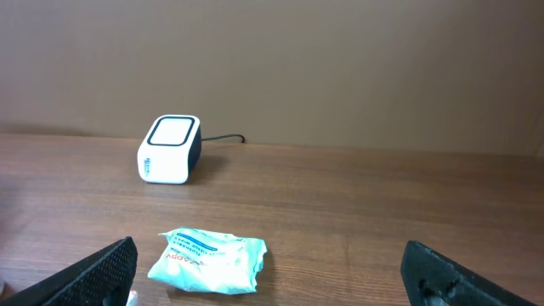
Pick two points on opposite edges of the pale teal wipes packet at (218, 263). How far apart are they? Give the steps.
True span: about 10.5 cm
Edge pixels: (161, 255), (261, 270)
Span in the image = sqrt((261 - 161)^2 + (270 - 255)^2) = 101 px
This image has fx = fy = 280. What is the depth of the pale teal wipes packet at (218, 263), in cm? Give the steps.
Depth = focal length * true span / span in the image = 280 * 10.5 / 101 = 29.1 cm
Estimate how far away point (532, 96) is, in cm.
53.5
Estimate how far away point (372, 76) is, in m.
0.55
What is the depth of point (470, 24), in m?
0.49
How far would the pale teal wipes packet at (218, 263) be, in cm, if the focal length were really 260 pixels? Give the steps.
Depth = focal length * true span / span in the image = 260 * 10.5 / 101 = 27.0 cm
